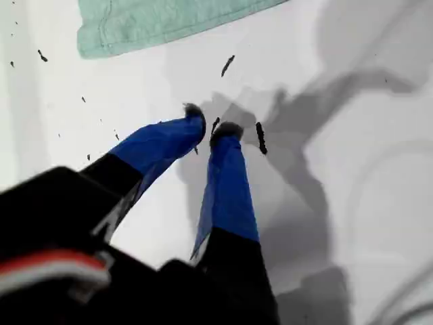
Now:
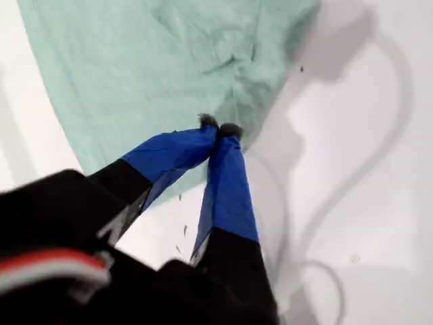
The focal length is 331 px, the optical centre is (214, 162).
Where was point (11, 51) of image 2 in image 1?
out of view
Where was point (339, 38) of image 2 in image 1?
out of view
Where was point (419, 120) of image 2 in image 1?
out of view
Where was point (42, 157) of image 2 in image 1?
out of view
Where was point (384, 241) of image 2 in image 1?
out of view
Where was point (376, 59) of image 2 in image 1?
out of view
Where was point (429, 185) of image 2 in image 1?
out of view
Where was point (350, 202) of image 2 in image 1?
out of view
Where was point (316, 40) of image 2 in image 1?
out of view
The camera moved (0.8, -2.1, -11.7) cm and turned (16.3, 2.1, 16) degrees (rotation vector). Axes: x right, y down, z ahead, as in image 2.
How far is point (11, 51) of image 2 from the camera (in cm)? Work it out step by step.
In image 1: out of view, so can't triangulate
Estimated depth ≈ 42.2 cm
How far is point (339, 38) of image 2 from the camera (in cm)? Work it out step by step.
In image 1: out of view, so can't triangulate
Estimated depth ≈ 21.4 cm
